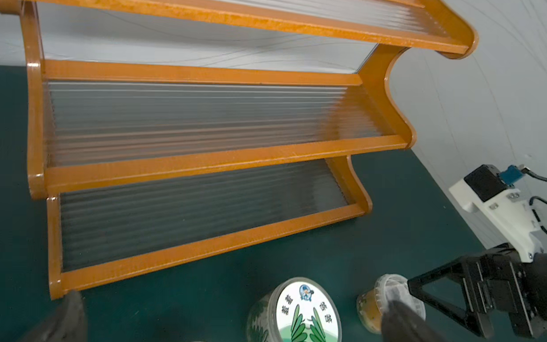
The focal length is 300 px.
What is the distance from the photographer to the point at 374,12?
1.139ft

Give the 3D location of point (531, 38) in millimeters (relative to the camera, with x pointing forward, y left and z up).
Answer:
(625, -487, 241)

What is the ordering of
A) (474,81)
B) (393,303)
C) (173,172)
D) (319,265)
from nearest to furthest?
(393,303) → (173,172) → (319,265) → (474,81)

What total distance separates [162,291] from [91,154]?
0.19 metres

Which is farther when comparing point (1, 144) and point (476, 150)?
point (476, 150)

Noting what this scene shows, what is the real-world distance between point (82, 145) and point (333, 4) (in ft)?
0.92

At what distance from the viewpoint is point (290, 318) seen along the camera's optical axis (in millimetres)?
334

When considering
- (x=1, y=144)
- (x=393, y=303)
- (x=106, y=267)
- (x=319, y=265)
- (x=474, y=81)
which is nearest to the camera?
(x=393, y=303)

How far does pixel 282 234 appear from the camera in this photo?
468 mm

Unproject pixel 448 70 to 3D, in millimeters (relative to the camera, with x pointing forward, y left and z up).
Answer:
(743, -400, 224)

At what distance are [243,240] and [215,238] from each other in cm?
4.3

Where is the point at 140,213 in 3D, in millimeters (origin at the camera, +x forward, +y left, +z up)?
(396, 185, -54)

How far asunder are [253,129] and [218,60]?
12.71 inches

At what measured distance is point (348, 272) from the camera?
0.51 metres

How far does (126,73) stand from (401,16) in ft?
1.11

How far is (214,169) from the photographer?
306 millimetres

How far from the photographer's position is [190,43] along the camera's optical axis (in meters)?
0.56

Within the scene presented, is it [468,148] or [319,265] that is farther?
[468,148]

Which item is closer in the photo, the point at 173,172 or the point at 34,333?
the point at 34,333

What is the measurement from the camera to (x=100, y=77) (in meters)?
0.30

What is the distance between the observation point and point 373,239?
0.57m

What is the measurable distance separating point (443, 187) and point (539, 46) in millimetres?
321

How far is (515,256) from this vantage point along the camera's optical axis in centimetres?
32.9
